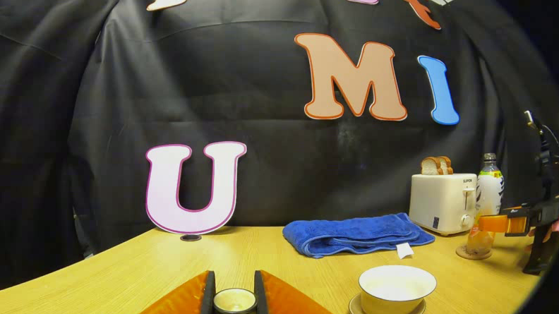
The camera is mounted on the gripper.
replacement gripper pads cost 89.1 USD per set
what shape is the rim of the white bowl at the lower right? round
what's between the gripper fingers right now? a small round cup-like object
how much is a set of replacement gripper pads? 89.1 USD
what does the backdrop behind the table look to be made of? It looks like black fabric, with visible creases and folds.
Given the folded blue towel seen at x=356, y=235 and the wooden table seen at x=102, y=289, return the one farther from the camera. the folded blue towel
